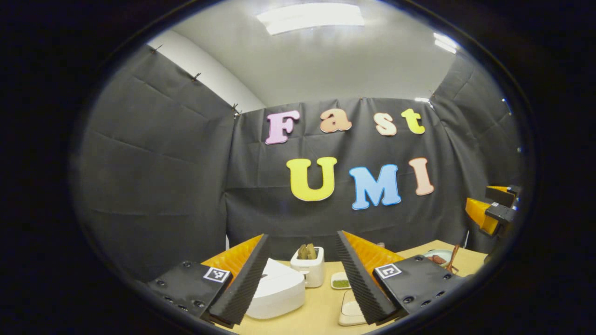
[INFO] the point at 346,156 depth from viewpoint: 100.4 cm.
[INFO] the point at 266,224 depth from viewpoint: 95.8 cm.
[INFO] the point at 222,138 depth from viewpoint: 115.4 cm.
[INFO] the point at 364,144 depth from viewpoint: 100.3 cm.
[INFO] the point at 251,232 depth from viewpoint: 95.3 cm.
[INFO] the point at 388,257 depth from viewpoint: 7.9 cm.
